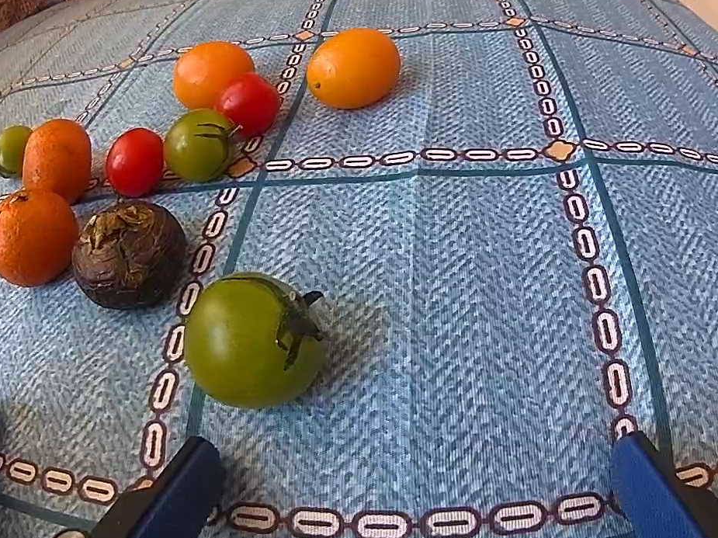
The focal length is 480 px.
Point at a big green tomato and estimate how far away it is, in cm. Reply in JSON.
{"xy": [254, 339], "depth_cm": 10.0}
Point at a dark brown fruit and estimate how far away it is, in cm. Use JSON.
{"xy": [130, 253], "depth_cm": 12.7}
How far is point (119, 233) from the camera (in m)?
0.13
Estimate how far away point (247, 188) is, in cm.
17.0
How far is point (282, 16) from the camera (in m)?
0.27
